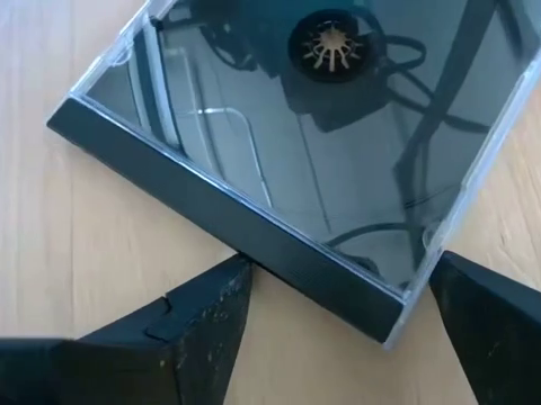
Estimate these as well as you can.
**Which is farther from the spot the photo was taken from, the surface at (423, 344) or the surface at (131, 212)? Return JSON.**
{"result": "surface at (131, 212)"}

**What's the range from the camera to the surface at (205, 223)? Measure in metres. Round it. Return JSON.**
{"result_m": 0.11}

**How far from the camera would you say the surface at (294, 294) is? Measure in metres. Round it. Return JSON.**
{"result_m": 0.11}

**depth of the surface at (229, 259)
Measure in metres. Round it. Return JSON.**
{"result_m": 0.10}

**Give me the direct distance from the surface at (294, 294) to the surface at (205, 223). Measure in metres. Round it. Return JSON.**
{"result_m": 0.03}

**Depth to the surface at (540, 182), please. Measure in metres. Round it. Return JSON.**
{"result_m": 0.11}

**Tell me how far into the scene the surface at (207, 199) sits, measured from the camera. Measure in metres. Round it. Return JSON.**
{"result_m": 0.11}

